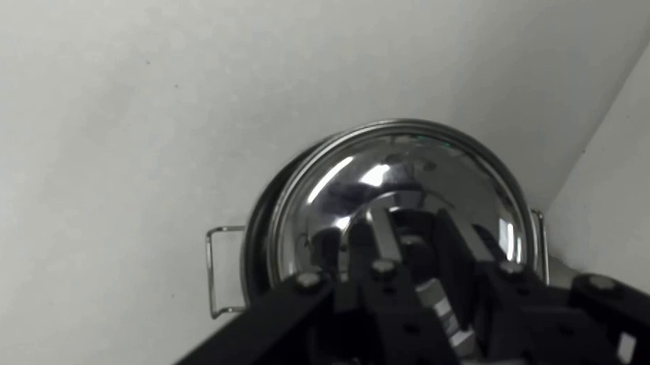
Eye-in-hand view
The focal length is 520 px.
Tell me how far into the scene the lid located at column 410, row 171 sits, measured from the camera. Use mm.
204 mm.

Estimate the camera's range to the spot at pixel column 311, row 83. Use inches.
8.8 in.

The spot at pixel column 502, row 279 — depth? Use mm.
129 mm.

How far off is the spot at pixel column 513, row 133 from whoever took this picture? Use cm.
23.0 cm.

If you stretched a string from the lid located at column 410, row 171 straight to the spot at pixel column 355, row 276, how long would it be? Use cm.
8.3 cm.

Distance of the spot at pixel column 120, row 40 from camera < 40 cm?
Yep.

